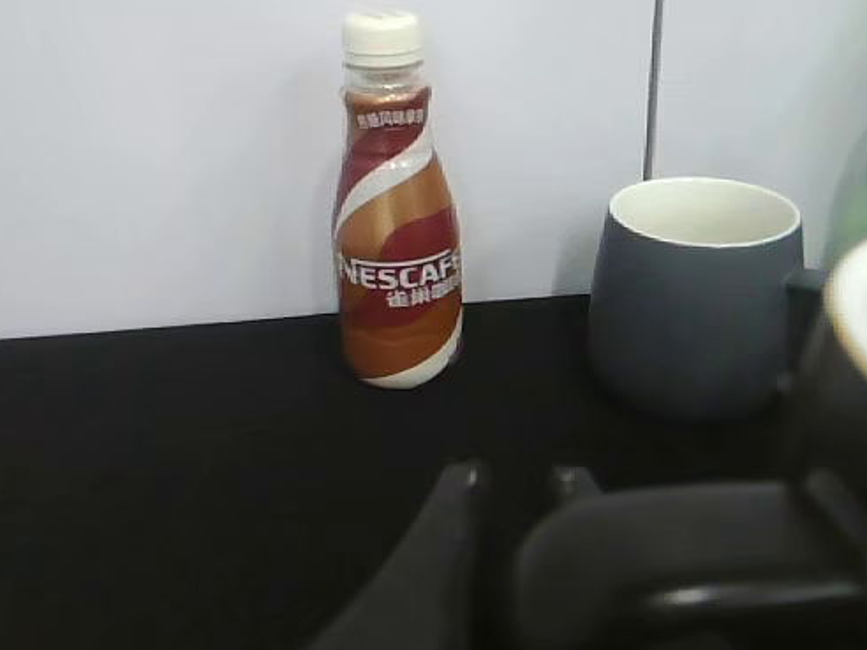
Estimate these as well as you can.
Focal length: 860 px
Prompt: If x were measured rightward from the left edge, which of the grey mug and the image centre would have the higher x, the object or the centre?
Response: the object

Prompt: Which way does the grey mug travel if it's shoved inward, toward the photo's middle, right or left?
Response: left

